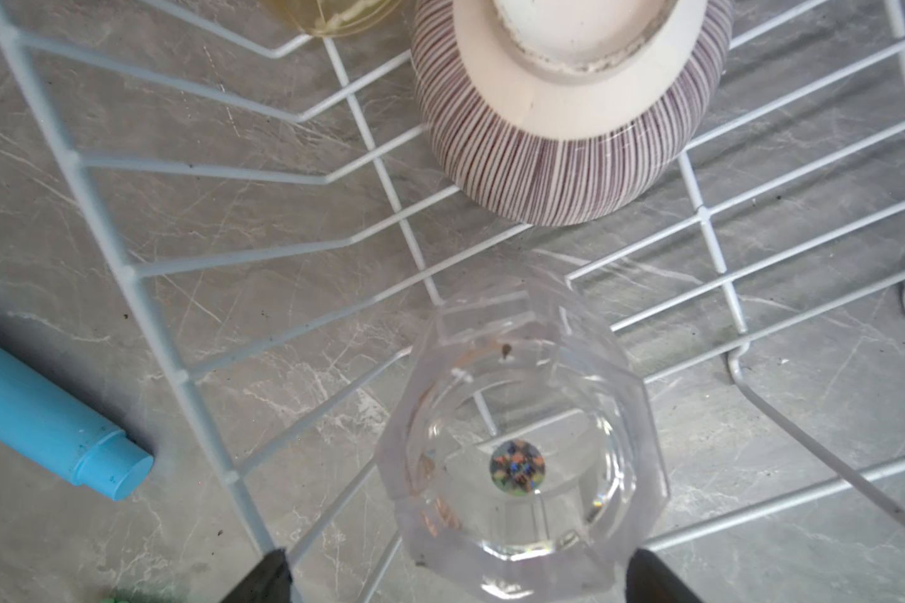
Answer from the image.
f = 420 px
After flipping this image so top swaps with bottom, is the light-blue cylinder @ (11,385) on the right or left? left
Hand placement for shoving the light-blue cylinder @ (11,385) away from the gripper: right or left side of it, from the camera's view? right
